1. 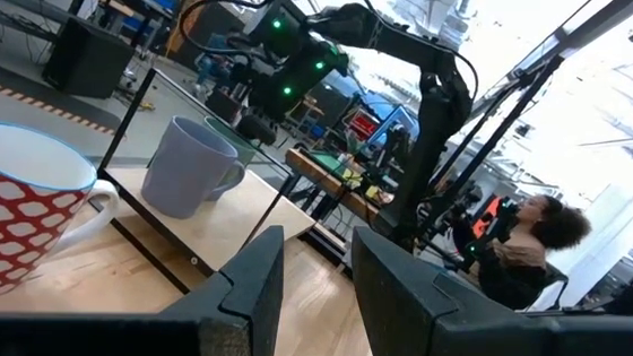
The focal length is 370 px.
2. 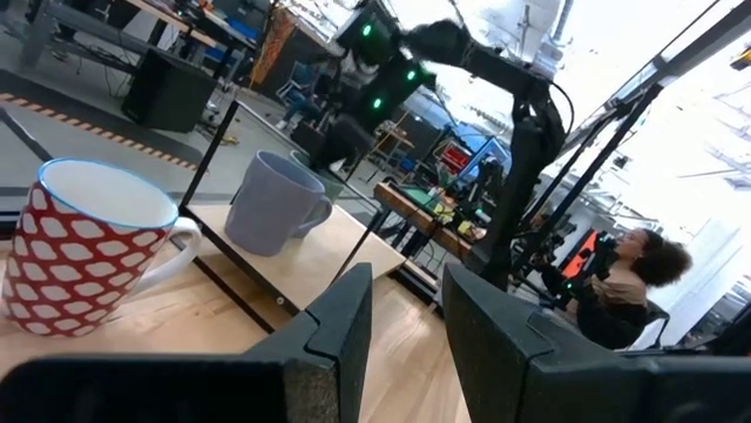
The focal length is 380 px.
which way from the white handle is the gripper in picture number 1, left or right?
Right
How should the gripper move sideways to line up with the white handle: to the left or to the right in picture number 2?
Left
